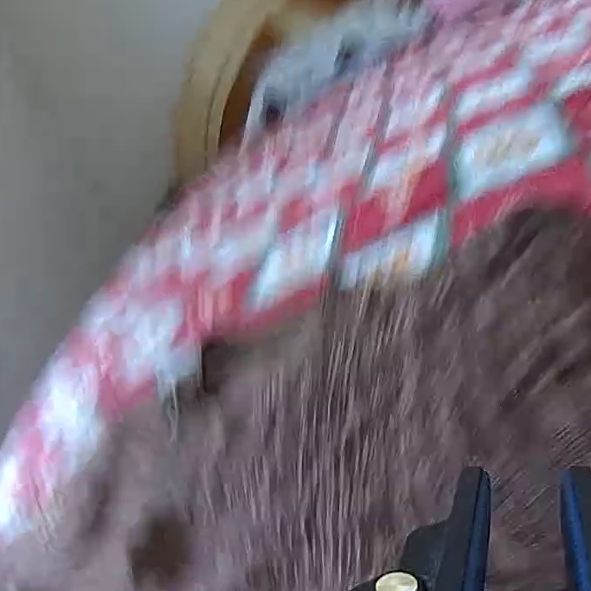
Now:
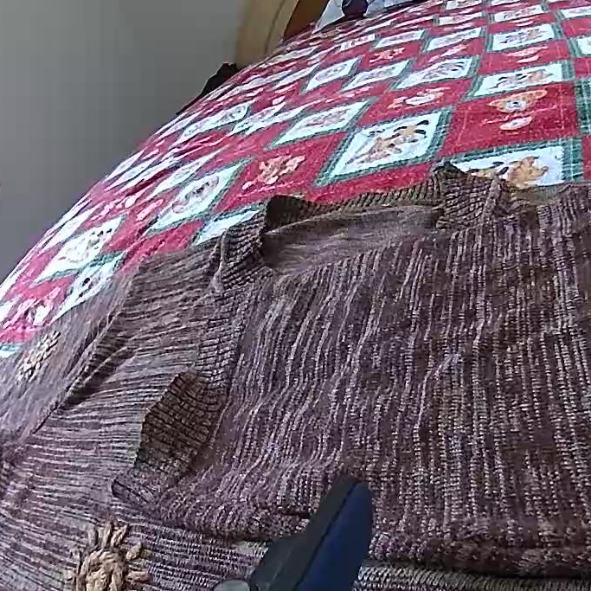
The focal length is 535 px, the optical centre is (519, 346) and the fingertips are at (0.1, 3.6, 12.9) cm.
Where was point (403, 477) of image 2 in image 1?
[296, 563]
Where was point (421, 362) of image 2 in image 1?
[309, 465]
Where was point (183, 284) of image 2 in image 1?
[149, 431]
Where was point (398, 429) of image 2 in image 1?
[292, 525]
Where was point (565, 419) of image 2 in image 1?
[402, 492]
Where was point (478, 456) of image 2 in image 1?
[344, 536]
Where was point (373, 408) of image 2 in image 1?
[277, 512]
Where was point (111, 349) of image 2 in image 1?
[104, 498]
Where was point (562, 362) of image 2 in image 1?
[404, 441]
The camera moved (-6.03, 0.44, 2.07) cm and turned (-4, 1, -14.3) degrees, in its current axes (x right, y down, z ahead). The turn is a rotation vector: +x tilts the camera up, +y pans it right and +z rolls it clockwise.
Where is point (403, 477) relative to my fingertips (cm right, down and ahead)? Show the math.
Same point in image 1: (296, 563)
Lens distortion: too large to triangulate
Estimated depth ≈ 14.4 cm
Right of the camera ≈ -3.2 cm
Down from the camera ≈ 3.7 cm
Offset = (right, down, depth) - fingertips = (-3.2, 3.7, 14.4) - (0.1, 3.6, 12.9) = (-3.3, 0.1, 1.5) cm
Would the fingertips close on that exact spot? maybe
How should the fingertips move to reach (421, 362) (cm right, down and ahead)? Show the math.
Same point in image 1: (309, 465)
Lens distortion: too large to triangulate
Estimated depth ≈ 17.4 cm
Right of the camera = (x - centre x) × depth / focal length = (421 - 519) × 17.4 / 535 = -3.2 cm
Down from the camera = (y - centre y) × depth / focal length = (362 - 346) × 17.4 / 535 = 0.5 cm
Offset = (right, down, depth) - fingertips = (-3.2, 0.5, 17.4) - (0.1, 3.6, 12.9) = (-3.3, -3.1, 4.5) cm
Would the fingertips close on that exact spot? no
